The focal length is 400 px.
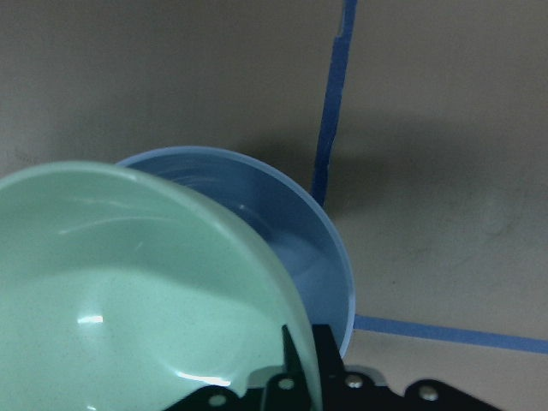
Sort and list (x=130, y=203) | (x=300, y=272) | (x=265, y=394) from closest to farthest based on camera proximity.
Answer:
(x=265, y=394) → (x=130, y=203) → (x=300, y=272)

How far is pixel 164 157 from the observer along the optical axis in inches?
6.91

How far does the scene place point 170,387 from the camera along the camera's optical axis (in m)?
0.18

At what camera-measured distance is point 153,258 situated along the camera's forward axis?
0.562ft

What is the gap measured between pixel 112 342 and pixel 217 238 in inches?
2.77

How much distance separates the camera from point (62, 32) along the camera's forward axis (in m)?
0.23

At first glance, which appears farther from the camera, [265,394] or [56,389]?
[56,389]

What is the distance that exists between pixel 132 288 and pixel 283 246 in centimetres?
9.2

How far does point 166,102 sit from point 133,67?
1.09 inches

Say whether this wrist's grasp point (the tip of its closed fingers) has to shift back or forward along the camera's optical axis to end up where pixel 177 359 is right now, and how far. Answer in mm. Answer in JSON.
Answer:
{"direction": "forward", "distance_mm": 21}

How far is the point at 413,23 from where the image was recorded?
230 mm

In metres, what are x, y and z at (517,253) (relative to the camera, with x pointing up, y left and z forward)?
(-0.030, -0.156, 0.256)

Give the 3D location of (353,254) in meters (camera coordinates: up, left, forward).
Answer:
(-0.031, -0.050, 0.257)

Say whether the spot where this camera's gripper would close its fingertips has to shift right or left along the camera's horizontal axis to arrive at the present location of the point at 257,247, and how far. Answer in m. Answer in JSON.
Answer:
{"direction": "left", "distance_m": 0.020}

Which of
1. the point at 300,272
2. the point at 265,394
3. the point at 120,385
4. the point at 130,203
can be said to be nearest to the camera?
the point at 265,394

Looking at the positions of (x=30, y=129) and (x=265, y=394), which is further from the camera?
(x=30, y=129)

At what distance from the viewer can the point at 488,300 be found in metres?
0.26

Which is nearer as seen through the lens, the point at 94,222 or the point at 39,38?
the point at 94,222

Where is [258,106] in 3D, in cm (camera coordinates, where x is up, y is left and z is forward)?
(6.1, 1.1, 24.0)

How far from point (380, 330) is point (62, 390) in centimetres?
18.9

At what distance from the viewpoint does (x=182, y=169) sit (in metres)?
0.20

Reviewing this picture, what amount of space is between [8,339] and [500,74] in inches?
11.20

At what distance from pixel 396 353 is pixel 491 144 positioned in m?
0.15

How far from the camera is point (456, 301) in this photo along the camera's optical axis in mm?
263

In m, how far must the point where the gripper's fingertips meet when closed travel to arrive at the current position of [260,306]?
0.03

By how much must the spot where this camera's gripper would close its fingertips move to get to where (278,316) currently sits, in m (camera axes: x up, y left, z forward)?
(0.013, 0.011, 0.001)

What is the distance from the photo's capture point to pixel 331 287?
195mm
